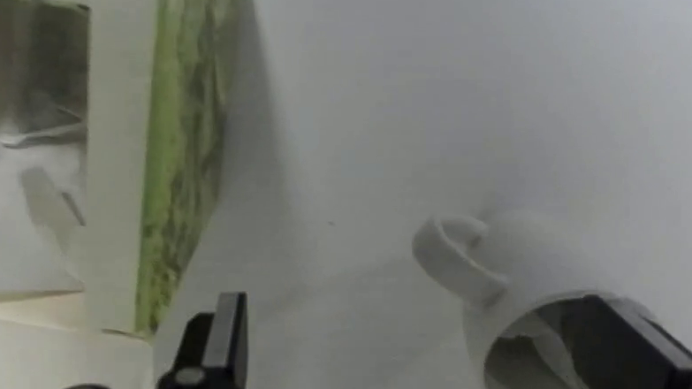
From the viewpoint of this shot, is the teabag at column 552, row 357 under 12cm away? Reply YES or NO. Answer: NO.
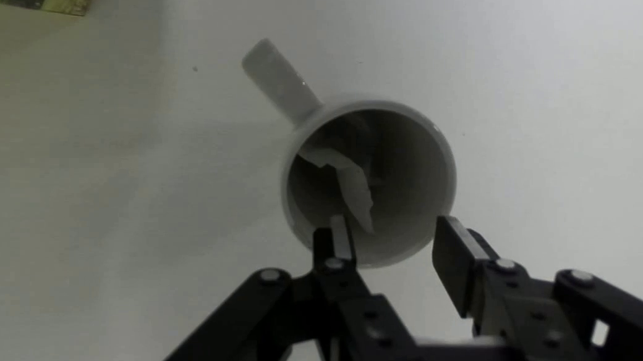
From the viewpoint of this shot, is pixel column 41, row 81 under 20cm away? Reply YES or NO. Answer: NO.
